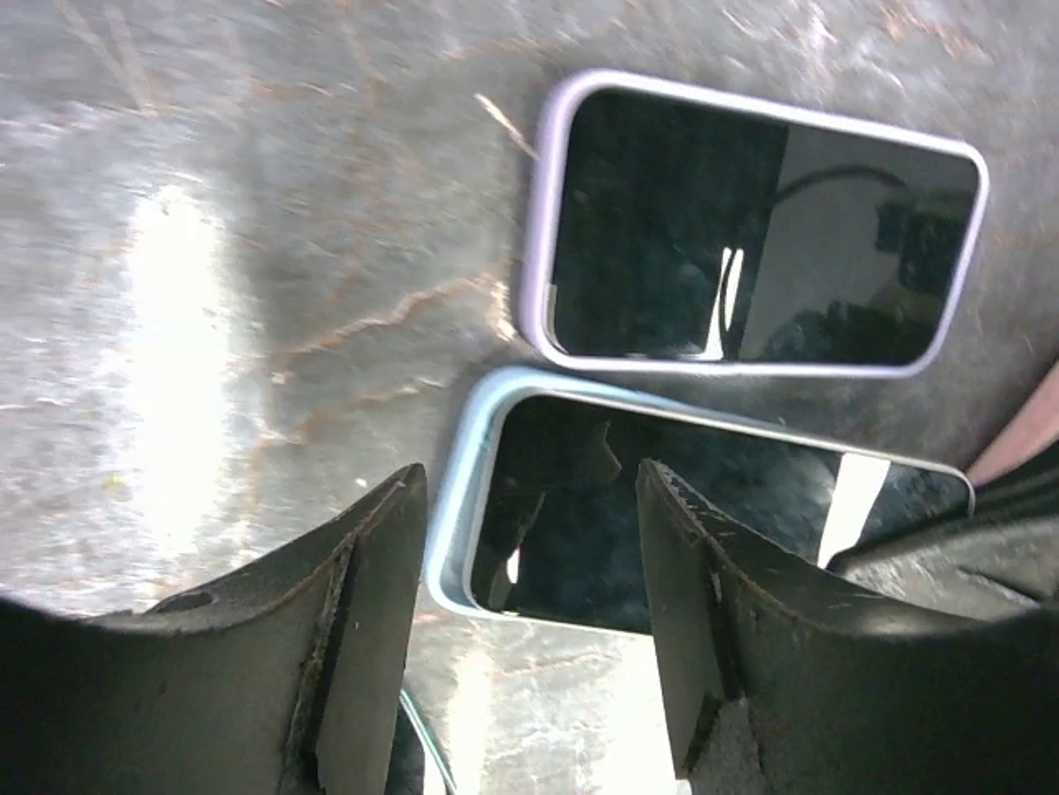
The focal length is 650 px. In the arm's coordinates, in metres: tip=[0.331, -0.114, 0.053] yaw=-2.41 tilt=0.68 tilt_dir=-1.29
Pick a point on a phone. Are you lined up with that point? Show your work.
Phone: at (715, 231)
Going straight down, the gripper lands at: (493, 436)
Error right in the picture ≈ 0.065 m
Error up in the picture ≈ 0.054 m
Picture right, in the arm's axes = (cos(yaw), sin(yaw)) = (cos(-2.41), sin(-2.41)) = (-0.744, -0.668)
Picture up, in the arm's axes = (-sin(yaw), cos(yaw)) = (0.668, -0.744)
Move = error right · picture right + error up · picture up = 0.065 · (-0.744, -0.668) + 0.054 · (0.668, -0.744) = (-0.012, -0.084) m
Target = tip + move = (0.331, -0.114) + (-0.012, -0.084) = (0.319, -0.198) m
Length of the move = √((-0.012)² + (-0.084)²) = 0.085 m
Lined up (within 0.02 m)? 0.085 ≥ 0.02, so no
